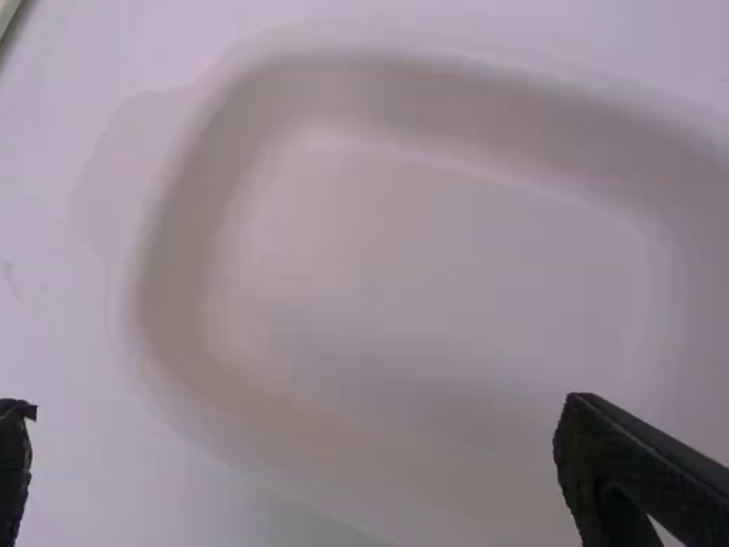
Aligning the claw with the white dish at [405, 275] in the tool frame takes 1.5 inches right and 1.2 inches down.
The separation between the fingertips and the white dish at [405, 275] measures 4.4 inches.
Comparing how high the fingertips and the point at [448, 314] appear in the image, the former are lower.
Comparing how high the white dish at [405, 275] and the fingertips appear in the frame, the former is higher.
